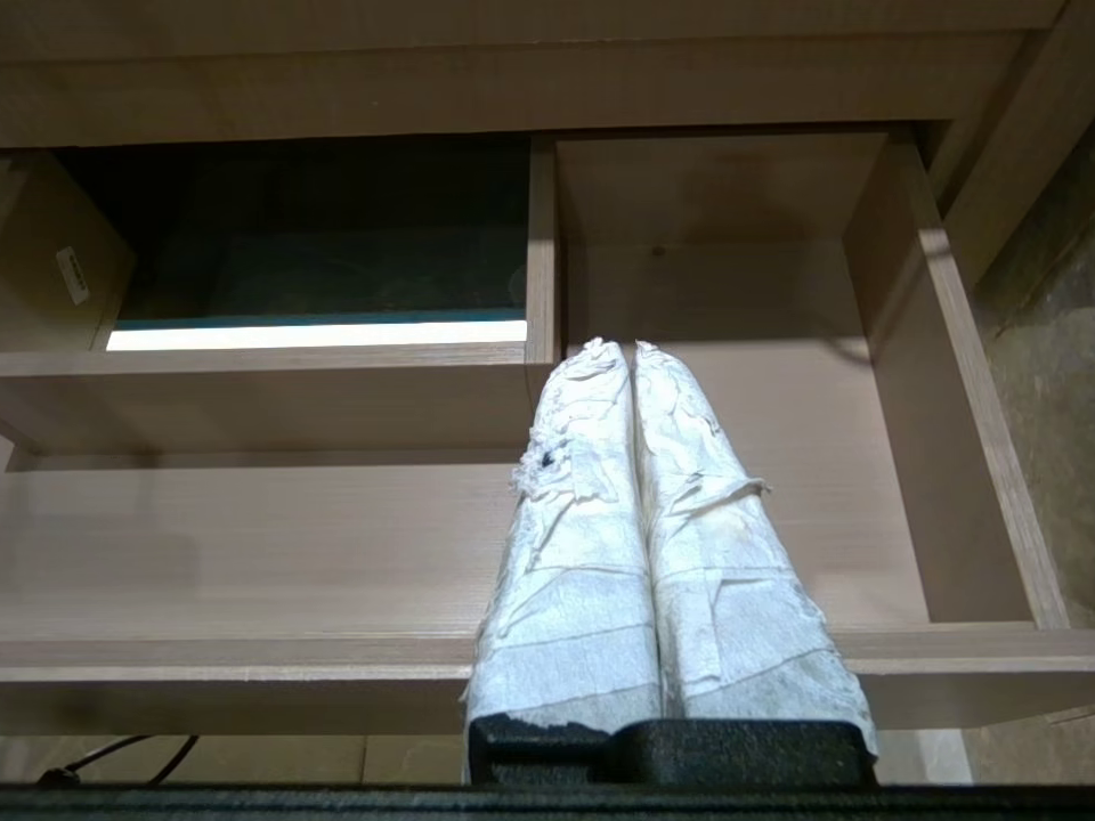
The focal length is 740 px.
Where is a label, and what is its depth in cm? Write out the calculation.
Position in the image: (65, 258)
Edges: (62, 248), (83, 301)
Apparent size = √((83 − 62)² + (301 − 248)²) = 57 px
Physical size ≈ 4.5 cm
Depth = focal length × physical size ÷ apparent size = 740 × 4.5 ÷ 57 = 58.4 cm
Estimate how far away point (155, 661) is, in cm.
31.5
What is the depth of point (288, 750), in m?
0.709
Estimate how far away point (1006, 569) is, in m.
0.411
